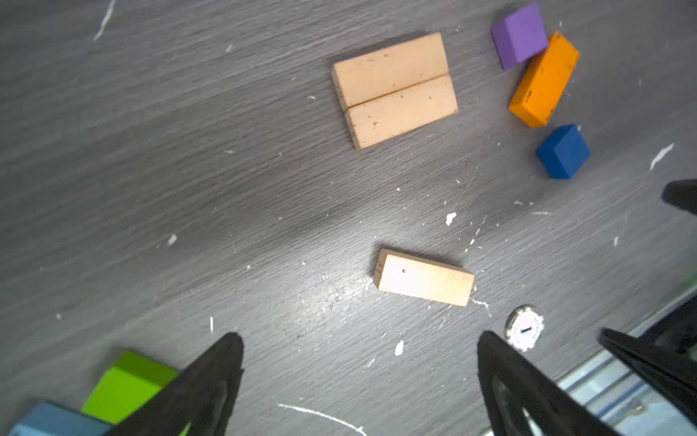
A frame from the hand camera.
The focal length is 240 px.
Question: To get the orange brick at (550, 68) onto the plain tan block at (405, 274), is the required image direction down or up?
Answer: Down

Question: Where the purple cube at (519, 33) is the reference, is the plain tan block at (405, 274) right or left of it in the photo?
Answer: Left

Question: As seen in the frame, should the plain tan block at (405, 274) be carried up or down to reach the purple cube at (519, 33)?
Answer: Up

